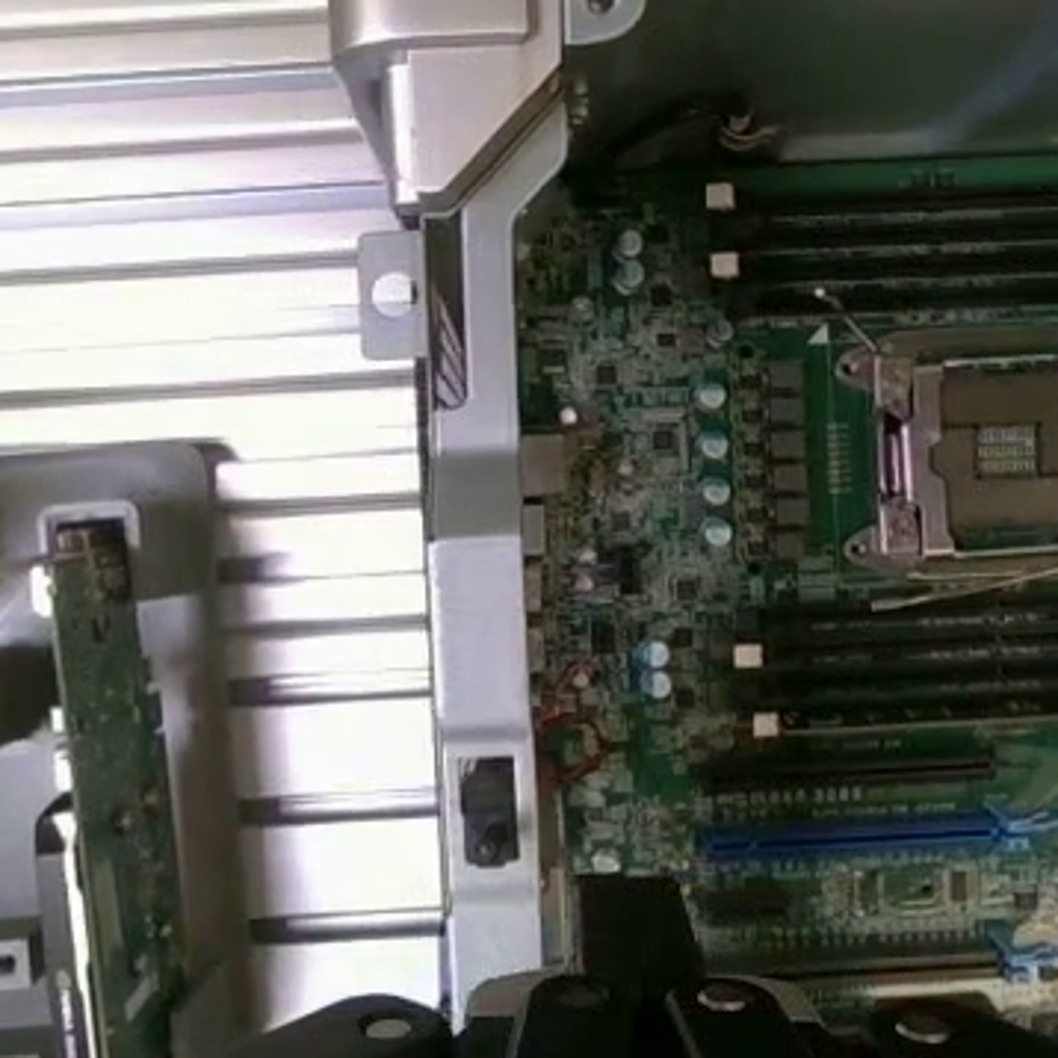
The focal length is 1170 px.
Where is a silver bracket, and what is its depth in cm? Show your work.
Location: (394, 317)
Opposite edges: (393, 231), (393, 359)
Span in pixels = 359 − 231 = 128 px
Physical span ≈ 2.4 cm
Depth = focal length × physical span / span in pixels = 1170 × 2.4 / 128 = 21.9 cm
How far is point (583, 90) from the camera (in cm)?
28.4
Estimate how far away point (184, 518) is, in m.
0.37
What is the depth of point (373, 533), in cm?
37.9
